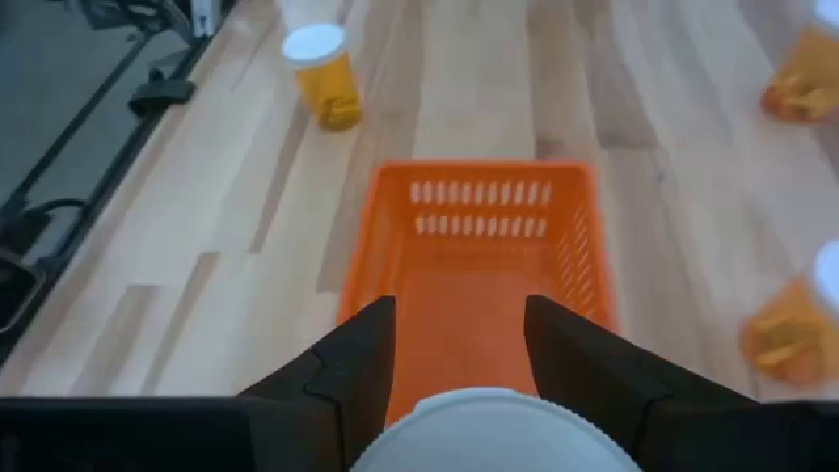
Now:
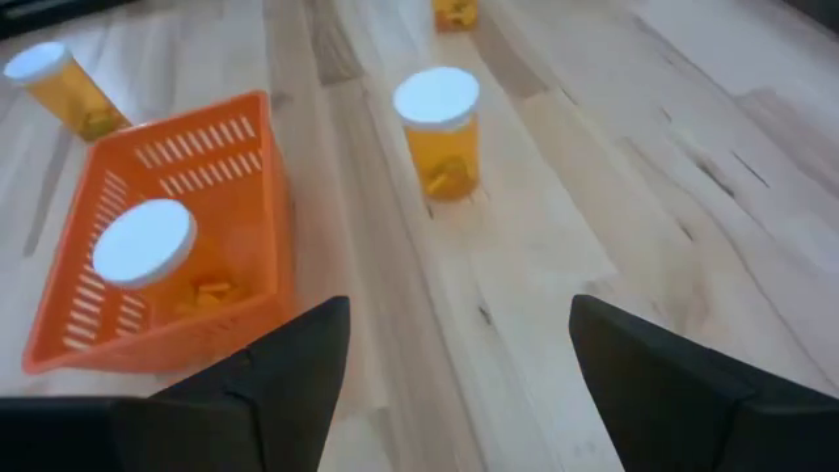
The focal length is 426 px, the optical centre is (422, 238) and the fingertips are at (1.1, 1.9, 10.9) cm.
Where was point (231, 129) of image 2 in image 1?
[527, 189]
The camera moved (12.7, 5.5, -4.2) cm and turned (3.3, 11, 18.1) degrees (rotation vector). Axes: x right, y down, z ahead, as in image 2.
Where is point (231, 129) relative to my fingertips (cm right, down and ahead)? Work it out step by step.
Same point in image 1: (527, 189)
Lens distortion: small
Without the rotation = (527, 189) rotated by (-3.3, -11, -18.1) degrees = (428, 198)
Shift in x = 428 - 231 = 197 px
Pixels from centre = 428 - 422 = 6 px
Depth = (focal length * move right - pixels from centre * move ahead) / shift = (426 * 12.7 - 6 * (-4.2)) / 197 = (5410.2 - (-25.2)) / 197 = 5435.4 / 197 = 27.6 cm
Right of the camera = (x - centre x) * depth / focal length = (231 - 422) * 27.6 / 426 = -12.4 cm
Down from the camera = (y - centre y) * depth / focal length = (129 - 238) * 27.6 / 426 = -7.1 cm
Offset = (right, down, depth) - fingertips = (-12.4, -7.1, 27.6) - (1.1, 1.9, 10.9) = (-13.5, -9.0, 16.7) cm
Between the fingers? no
